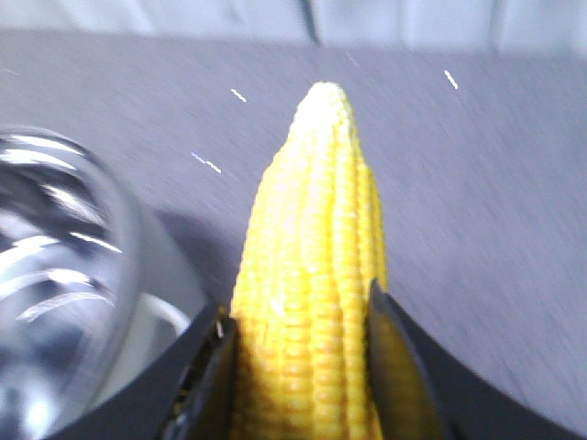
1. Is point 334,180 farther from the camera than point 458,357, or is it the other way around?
point 458,357
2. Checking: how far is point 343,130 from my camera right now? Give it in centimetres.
13.5
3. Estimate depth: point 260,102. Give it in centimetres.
49.4
